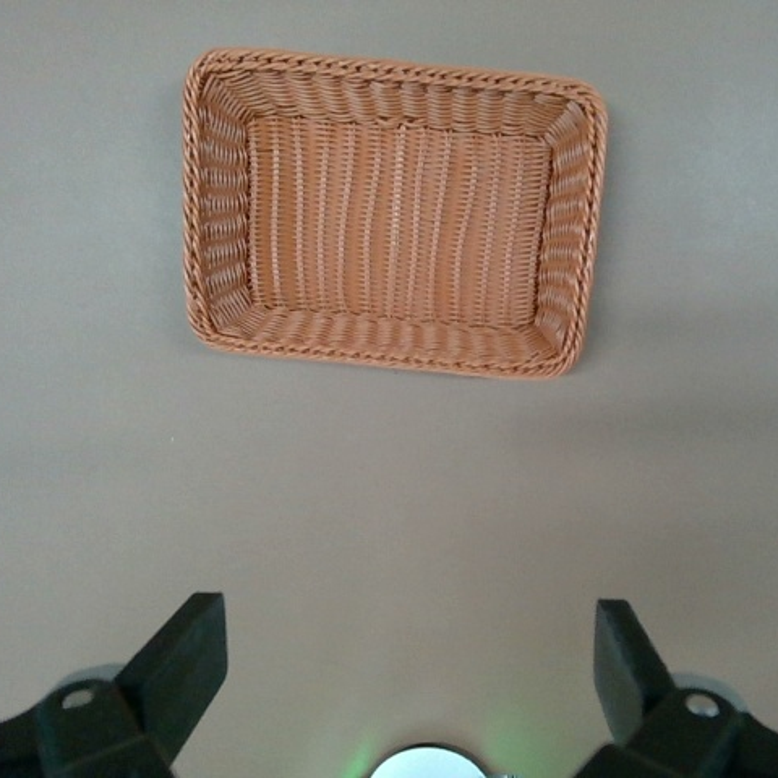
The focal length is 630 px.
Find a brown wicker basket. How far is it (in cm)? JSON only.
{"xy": [393, 214], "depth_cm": 57.7}
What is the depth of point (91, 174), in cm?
57.6
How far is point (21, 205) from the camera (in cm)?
58.2
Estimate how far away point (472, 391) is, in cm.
61.6
